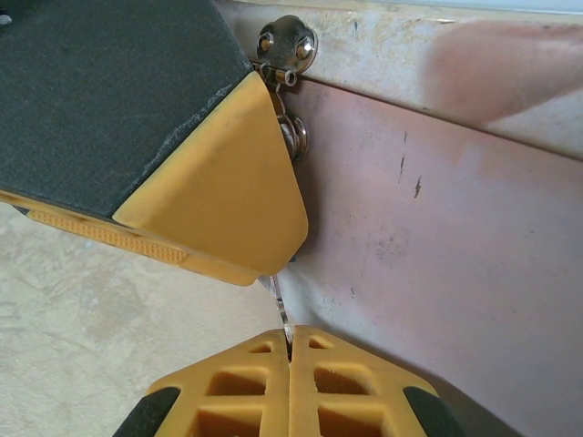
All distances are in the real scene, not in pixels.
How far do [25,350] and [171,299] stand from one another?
105 mm

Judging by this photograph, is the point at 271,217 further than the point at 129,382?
No

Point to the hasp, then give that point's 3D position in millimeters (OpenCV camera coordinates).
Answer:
[287, 44], at (0, -40, 84)

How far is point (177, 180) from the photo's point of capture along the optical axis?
60 millimetres

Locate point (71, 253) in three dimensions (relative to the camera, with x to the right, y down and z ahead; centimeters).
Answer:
(-18.2, 3.1, 29.7)

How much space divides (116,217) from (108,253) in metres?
0.260

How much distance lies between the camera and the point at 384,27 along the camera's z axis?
65mm

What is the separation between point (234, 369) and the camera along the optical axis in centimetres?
7.3

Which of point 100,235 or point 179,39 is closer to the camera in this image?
point 179,39

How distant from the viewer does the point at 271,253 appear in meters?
0.081

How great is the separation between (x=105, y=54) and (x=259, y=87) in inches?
1.04

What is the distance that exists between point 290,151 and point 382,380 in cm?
5.4

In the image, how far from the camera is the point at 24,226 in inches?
13.30

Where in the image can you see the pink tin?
(437, 237)

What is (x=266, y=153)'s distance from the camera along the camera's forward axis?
70mm

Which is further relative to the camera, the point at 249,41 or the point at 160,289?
the point at 160,289

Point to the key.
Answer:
(281, 308)

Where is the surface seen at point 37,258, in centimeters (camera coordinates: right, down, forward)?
(-21.5, 3.6, 30.4)

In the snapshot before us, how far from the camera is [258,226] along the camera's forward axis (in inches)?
2.95

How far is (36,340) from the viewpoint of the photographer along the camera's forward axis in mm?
246
